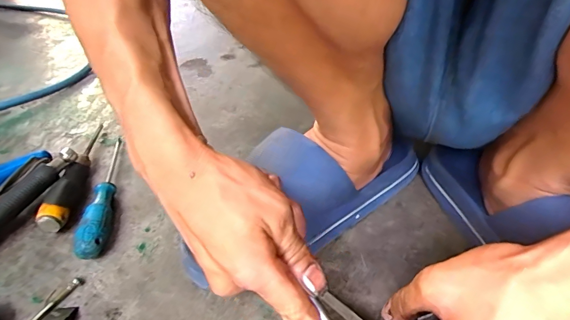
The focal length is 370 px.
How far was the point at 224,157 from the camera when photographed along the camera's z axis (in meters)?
0.24

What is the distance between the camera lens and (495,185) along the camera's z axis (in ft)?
1.02

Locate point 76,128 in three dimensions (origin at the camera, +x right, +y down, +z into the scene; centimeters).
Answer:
(-30.9, -4.6, 55.2)

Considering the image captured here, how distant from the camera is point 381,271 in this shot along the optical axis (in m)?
0.34

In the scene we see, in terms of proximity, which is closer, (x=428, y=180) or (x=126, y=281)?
(x=126, y=281)

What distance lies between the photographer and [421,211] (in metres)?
0.39

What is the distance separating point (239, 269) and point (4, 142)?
494 mm

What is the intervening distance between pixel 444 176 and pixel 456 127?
0.338 feet

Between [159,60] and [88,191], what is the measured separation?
9.91 inches

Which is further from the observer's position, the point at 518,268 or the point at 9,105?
the point at 9,105

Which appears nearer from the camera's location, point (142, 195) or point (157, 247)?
point (157, 247)

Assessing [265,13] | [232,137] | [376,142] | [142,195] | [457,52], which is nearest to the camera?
[265,13]

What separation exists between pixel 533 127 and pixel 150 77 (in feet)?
0.88

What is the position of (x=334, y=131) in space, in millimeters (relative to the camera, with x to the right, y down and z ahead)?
(43, -25, 325)

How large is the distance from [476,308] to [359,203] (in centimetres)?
17.7

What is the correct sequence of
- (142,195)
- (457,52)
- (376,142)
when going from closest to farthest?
1. (457,52)
2. (376,142)
3. (142,195)

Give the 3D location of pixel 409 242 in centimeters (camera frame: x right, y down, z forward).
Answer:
(12.1, 8.0, 36.3)

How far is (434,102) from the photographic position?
0.30 meters

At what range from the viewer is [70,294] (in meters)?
0.33

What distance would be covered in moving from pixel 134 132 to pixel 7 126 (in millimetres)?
461

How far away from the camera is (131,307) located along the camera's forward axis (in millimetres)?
321

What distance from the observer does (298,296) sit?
227 mm

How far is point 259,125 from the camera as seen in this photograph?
1.729 ft
